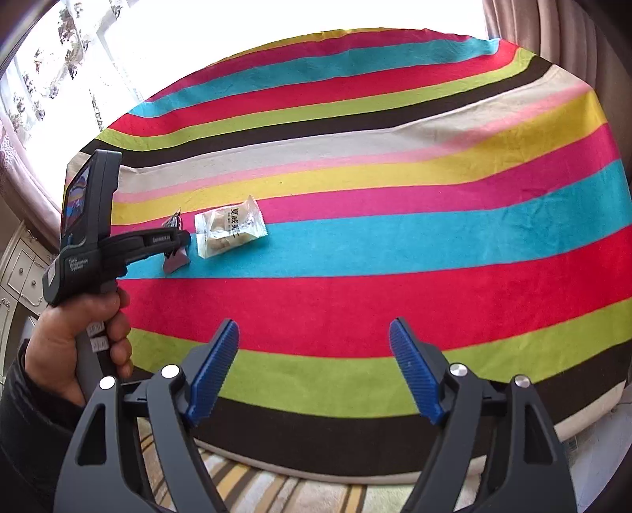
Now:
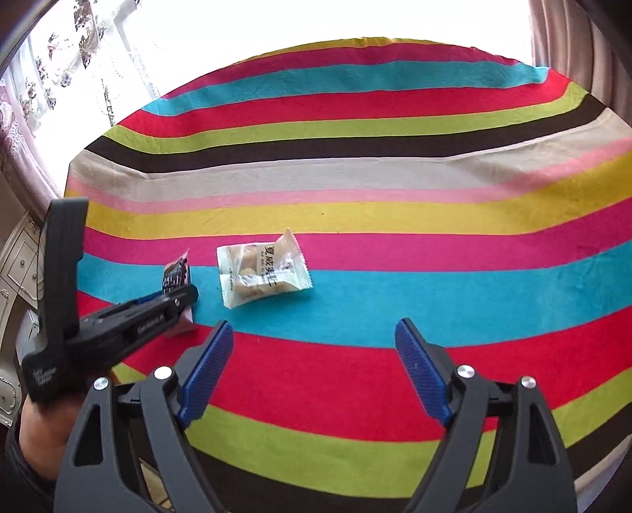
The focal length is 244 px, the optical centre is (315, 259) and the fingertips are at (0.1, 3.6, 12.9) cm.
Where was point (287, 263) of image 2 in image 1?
[249, 221]
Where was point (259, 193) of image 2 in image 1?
[231, 173]
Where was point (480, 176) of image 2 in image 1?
[423, 139]
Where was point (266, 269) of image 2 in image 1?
[232, 225]
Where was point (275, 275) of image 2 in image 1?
[238, 229]
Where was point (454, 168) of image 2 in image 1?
[399, 135]
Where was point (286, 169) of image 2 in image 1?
[253, 152]
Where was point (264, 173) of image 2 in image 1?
[235, 157]
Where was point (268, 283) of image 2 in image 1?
[233, 235]
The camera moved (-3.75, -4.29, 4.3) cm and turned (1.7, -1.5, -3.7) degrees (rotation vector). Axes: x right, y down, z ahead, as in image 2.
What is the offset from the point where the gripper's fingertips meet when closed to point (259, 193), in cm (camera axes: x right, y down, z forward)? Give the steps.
In image 1: (231, 173)
Lens distortion: too large to triangulate
Depth by eye ~ 29.7 cm
Right of the camera ~ -7.1 cm
Down from the camera ~ -8.5 cm
From the fingertips = (right, down, depth) - fingertips = (-7.1, -8.5, 29.7) - (0.1, 3.6, 12.9) = (-7.2, -12.1, 16.8) cm
Between the fingers? no
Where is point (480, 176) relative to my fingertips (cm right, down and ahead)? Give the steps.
In image 1: (423, 139)
Lens distortion: too large to triangulate
Depth by eye ~ 23.2 cm
Right of the camera ~ 19.9 cm
Down from the camera ~ -10.1 cm
From the fingertips = (right, down, depth) - fingertips = (19.9, -10.1, 23.2) - (0.1, 3.6, 12.9) = (19.8, -13.7, 10.3) cm
Between the fingers? no
